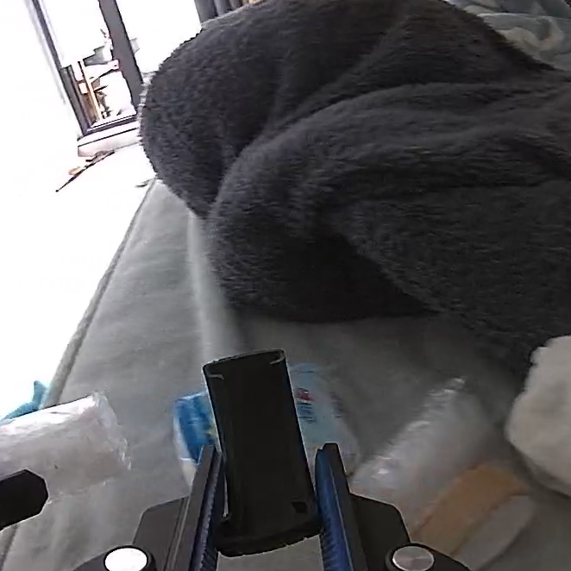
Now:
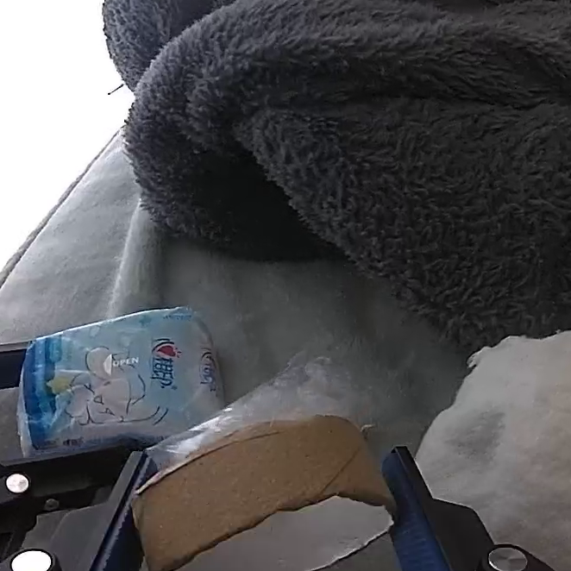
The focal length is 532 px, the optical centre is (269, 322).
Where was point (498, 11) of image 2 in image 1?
[497, 111]
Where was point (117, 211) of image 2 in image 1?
[174, 294]
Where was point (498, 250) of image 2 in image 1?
[537, 283]
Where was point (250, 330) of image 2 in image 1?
[339, 375]
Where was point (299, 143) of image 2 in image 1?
[396, 225]
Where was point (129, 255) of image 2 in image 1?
[211, 328]
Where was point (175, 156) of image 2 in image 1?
[268, 241]
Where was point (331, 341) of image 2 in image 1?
[406, 374]
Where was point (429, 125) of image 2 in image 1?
[481, 205]
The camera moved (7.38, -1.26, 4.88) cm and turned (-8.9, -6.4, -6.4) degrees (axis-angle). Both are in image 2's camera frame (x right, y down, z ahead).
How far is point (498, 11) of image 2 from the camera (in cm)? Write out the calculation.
In image 1: (497, 111)
Lens distortion: too large to triangulate
Depth ~ 16.9 cm
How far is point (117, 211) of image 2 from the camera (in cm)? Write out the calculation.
In image 1: (174, 294)
Lens distortion: too large to triangulate
Depth ~ 30.8 cm
